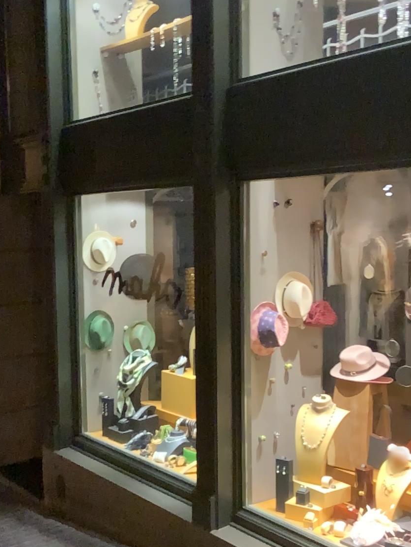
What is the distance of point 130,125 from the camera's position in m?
4.91

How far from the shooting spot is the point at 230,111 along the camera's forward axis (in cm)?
411

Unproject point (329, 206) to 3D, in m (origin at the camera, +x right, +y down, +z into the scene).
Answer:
(0.72, -0.39, 4.62)

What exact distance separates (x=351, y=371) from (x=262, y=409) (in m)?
0.55

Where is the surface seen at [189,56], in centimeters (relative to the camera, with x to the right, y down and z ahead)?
(-9, -116, 420)

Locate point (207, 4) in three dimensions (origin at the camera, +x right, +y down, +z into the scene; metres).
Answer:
(0.01, -1.40, 4.11)

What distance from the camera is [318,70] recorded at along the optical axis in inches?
143

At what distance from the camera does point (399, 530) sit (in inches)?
149

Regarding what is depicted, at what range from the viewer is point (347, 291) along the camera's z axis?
471cm

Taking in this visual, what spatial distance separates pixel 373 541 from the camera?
3.73 m

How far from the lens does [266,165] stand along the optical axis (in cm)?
394

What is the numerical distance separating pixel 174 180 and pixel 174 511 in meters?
1.97

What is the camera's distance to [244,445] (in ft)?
14.5

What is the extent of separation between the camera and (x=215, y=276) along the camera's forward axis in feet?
14.0
